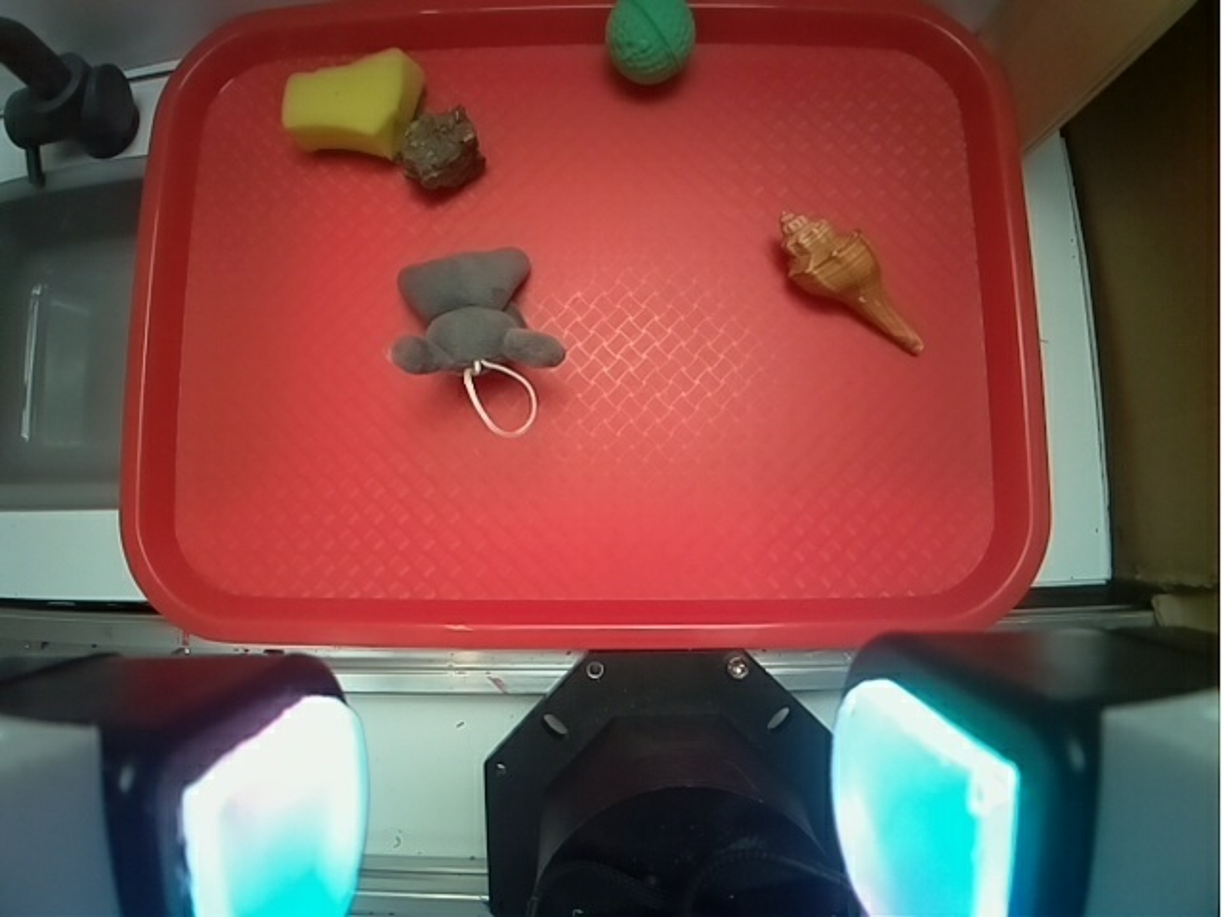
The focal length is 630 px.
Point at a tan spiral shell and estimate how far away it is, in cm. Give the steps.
Pixel: (850, 279)
Edges: (840, 304), (872, 247)
Span in pixels = √((872 − 840)² + (304 − 247)²) = 65 px
Actual span ≈ 2.8 cm
Distance = focal length × actual span / span in pixels = 630 × 2.8 / 65 = 27.1 cm
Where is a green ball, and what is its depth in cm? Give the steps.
Pixel: (648, 37)
Edges: (606, 42), (694, 42)
Span in pixels = 694 − 606 = 88 px
Actual span ≈ 4.2 cm
Distance = focal length × actual span / span in pixels = 630 × 4.2 / 88 = 30.1 cm
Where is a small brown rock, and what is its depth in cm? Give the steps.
Pixel: (442, 148)
Edges: (425, 110), (452, 192)
Span in pixels = √((452 − 425)² + (192 − 110)²) = 86 px
Actual span ≈ 3.9 cm
Distance = focal length × actual span / span in pixels = 630 × 3.9 / 86 = 28.6 cm
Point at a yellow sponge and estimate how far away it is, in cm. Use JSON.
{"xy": [350, 100], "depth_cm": 29.2}
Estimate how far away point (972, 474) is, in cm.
29.4
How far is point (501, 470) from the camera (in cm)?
29.8
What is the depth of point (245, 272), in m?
0.309
